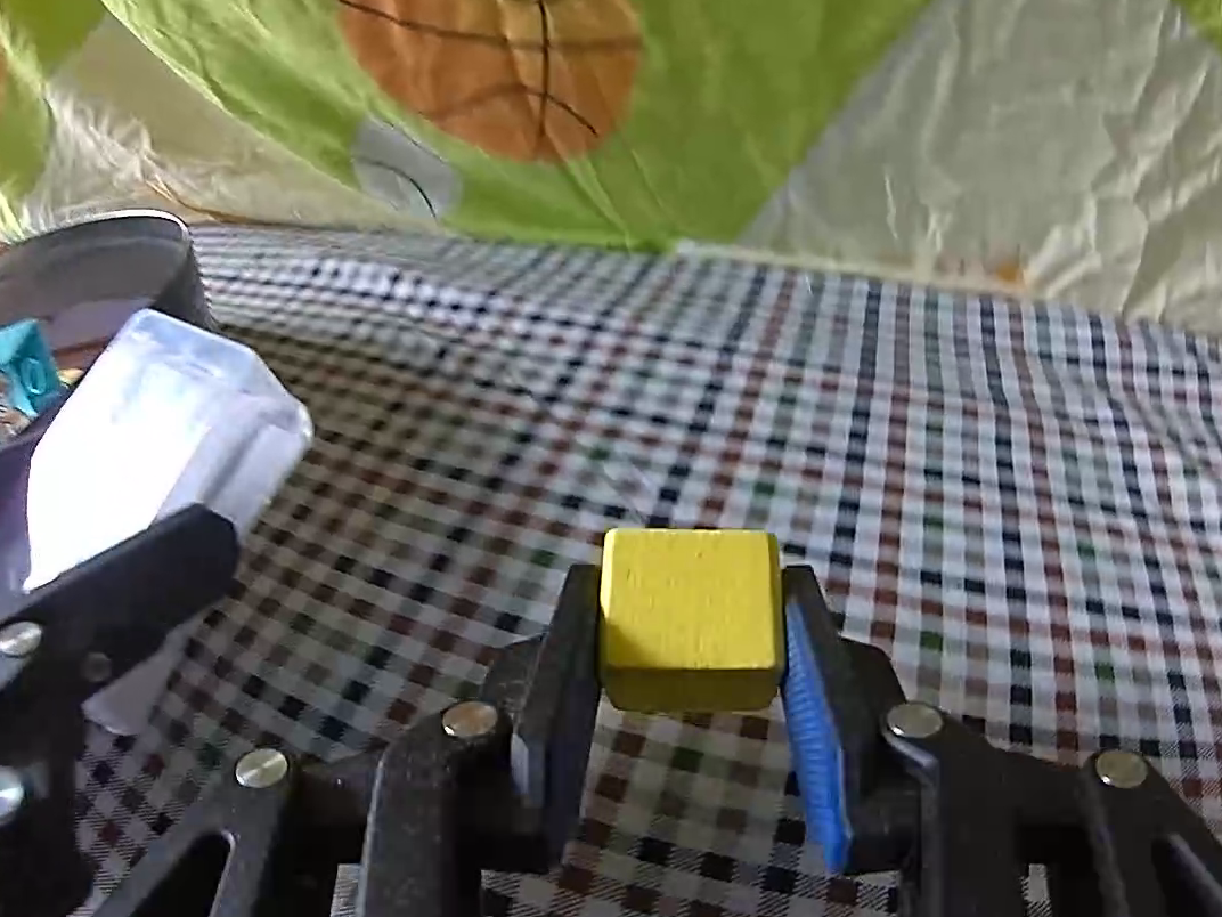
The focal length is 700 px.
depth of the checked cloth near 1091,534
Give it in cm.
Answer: 20.8 cm.
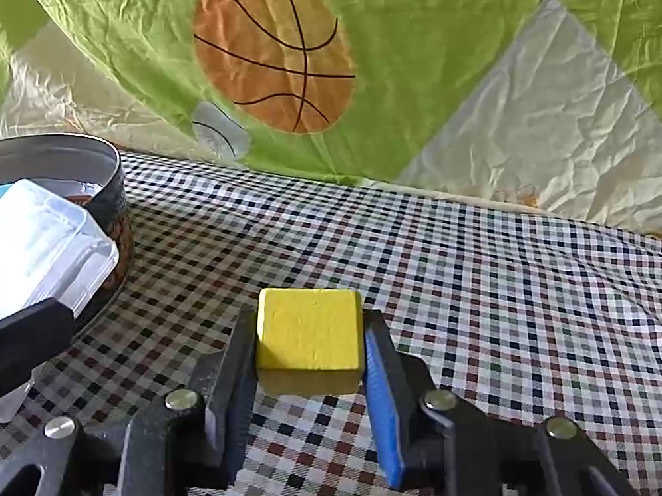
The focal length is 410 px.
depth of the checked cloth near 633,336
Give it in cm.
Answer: 21.9 cm.
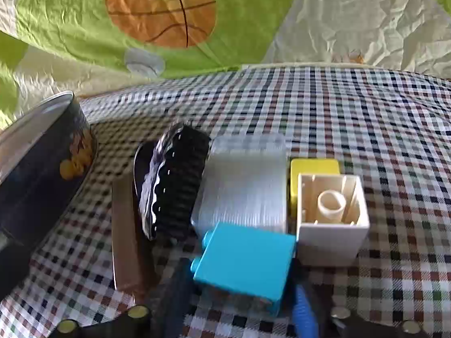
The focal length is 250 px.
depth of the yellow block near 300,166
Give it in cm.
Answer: 14.4 cm.
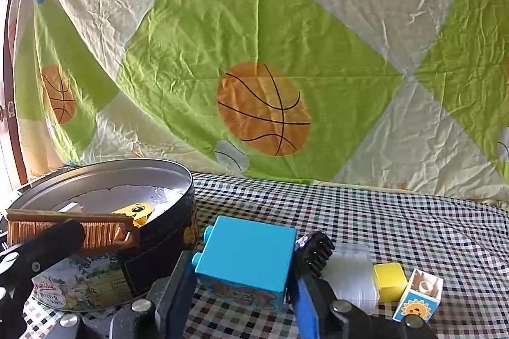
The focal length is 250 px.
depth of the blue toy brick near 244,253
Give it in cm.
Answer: 10.4 cm.
